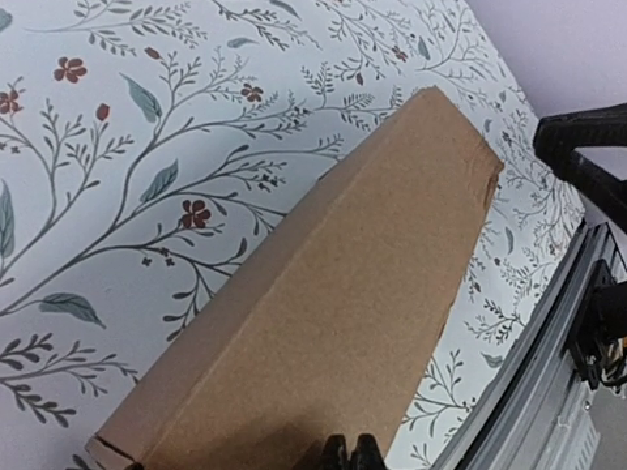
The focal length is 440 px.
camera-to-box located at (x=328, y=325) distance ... 110 millimetres.
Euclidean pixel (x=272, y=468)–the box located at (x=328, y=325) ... 38 millimetres.
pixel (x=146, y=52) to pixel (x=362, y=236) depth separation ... 88 millimetres.
